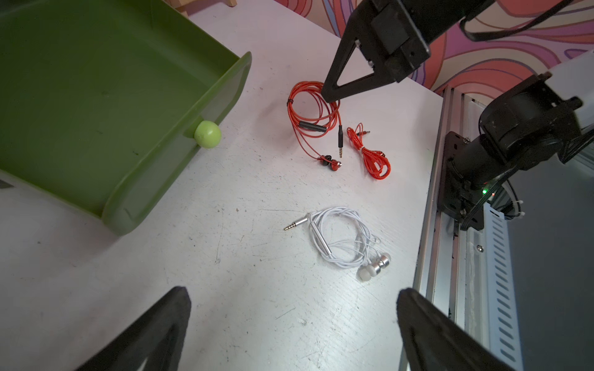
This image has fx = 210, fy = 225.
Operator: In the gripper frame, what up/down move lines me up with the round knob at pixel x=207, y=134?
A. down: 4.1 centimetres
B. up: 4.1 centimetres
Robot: B.
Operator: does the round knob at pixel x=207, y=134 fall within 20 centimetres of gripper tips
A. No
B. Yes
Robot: B.
